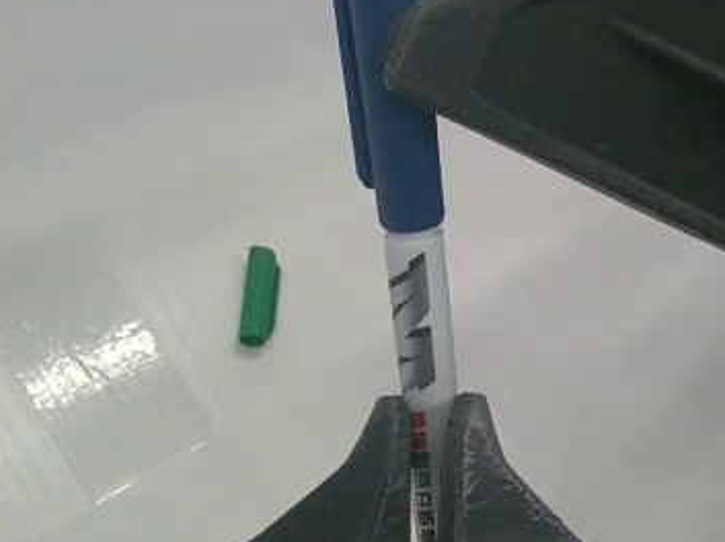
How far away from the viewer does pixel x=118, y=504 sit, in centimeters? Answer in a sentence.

Measured from the camera, pixel x=118, y=504 is 27.5 cm away.

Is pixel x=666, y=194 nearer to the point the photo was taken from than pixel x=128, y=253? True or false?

true

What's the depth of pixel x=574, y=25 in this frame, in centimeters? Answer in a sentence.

Pixel x=574, y=25 has a depth from the camera of 11.7 cm.

